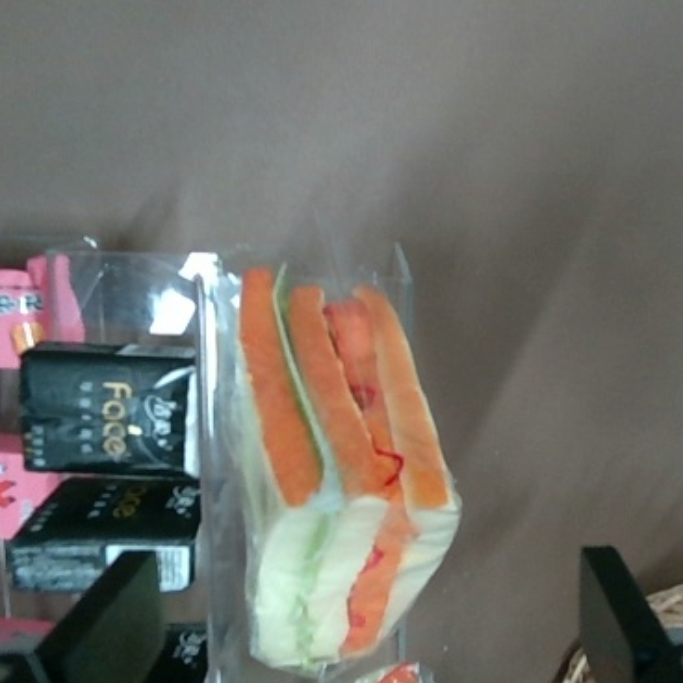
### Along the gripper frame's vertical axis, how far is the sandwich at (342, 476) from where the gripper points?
up: 1.4 cm

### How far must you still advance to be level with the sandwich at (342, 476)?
1.1 cm

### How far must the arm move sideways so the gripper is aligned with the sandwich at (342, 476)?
left: 0.9 cm

